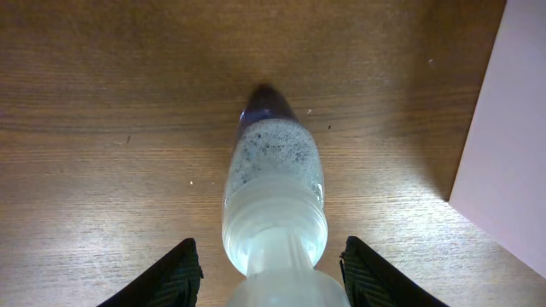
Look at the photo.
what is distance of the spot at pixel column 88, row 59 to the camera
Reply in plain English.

It's 194 mm away.

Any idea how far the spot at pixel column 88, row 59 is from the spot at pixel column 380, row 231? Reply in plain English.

Just about 279 mm.

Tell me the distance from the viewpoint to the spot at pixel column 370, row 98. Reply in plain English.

That's 217 mm.

